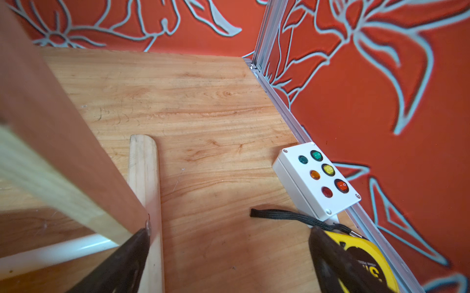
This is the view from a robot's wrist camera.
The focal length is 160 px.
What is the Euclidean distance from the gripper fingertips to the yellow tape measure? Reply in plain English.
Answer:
My estimate: 15.5 cm.
